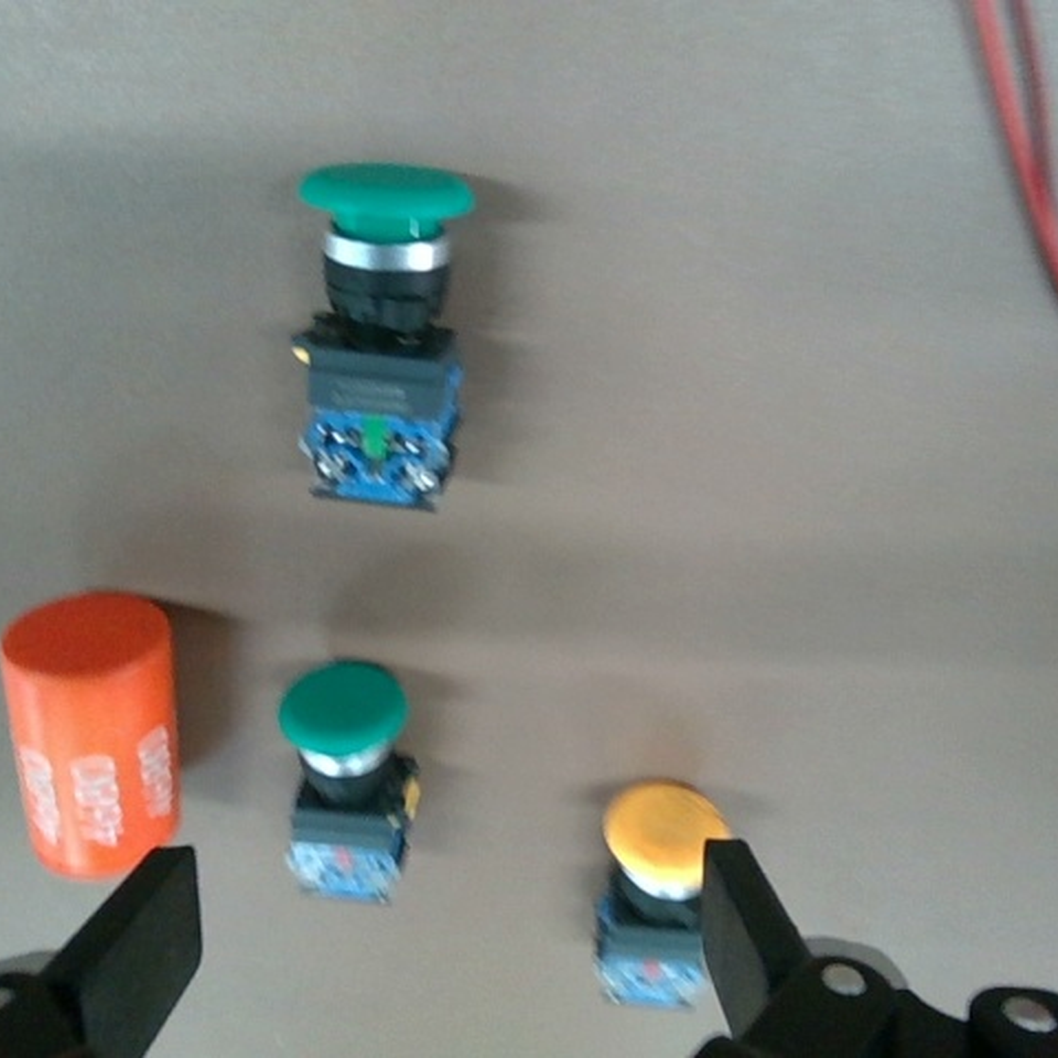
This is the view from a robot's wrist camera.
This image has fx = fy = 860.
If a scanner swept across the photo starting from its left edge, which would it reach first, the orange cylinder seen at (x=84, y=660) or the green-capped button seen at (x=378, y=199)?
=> the orange cylinder
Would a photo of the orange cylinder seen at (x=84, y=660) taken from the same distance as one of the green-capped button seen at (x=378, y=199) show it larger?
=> yes
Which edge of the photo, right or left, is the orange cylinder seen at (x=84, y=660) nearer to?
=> left
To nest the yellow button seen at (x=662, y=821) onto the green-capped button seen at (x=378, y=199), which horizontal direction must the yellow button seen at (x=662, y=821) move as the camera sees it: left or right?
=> left
